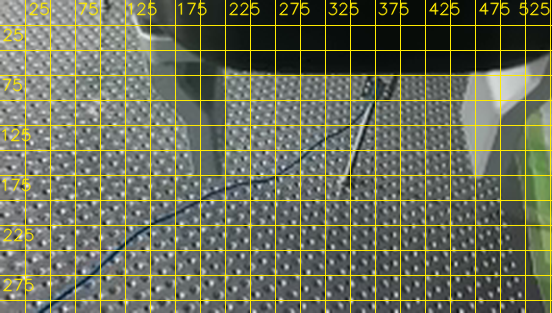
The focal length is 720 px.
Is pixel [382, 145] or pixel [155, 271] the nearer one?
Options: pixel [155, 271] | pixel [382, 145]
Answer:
pixel [155, 271]
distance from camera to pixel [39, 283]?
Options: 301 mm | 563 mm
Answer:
563 mm
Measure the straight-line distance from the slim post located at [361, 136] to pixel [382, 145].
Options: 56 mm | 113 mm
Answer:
113 mm
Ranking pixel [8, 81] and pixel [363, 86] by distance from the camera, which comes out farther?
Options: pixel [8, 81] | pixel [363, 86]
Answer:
pixel [363, 86]
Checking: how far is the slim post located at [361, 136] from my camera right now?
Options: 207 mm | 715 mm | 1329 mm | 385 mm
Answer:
715 mm
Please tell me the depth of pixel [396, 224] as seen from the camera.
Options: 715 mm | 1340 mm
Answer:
715 mm
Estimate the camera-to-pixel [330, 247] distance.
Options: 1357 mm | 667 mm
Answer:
667 mm
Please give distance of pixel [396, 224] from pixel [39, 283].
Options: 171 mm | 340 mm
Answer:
340 mm
